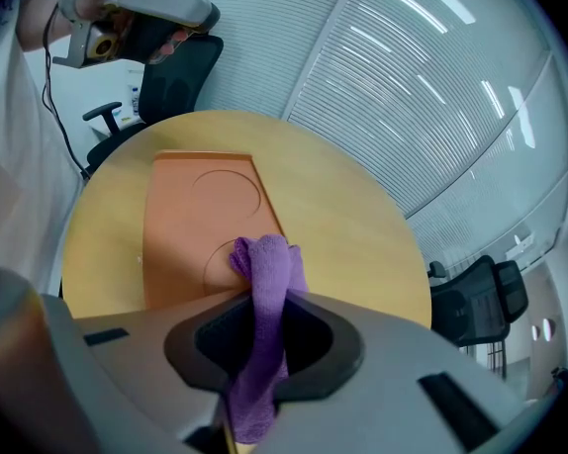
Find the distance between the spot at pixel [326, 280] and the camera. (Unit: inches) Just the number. 10.0
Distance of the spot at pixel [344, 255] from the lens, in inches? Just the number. 12.0
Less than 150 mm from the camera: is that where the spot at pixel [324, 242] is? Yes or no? No.
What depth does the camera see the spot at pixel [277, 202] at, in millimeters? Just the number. 302
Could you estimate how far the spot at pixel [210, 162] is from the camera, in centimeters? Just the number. 18.4
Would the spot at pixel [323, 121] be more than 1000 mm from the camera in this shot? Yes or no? No.
